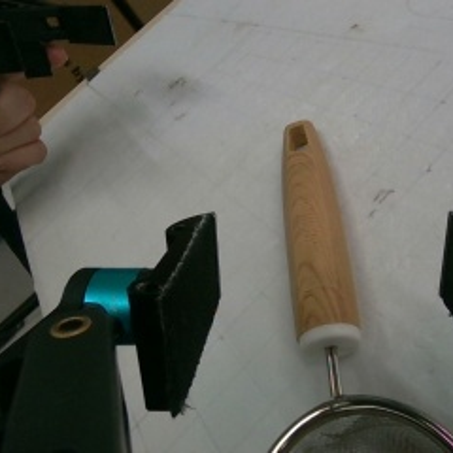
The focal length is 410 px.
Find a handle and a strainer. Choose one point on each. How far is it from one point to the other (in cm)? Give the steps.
Handle: at (319, 274), depth ≈ 14.2 cm
Strainer: at (357, 423), depth ≈ 11.6 cm
Difference in the image plane ≈ 4.1 cm
Depth difference = 14.2 − 11.6 = 2.6 cm
Total distance = √(difference in the image plane² + depth difference²) = √(4.1² + 2.6²) = 4.9 cm
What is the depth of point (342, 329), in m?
0.128
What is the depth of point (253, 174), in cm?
22.1
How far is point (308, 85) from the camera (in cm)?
24.8
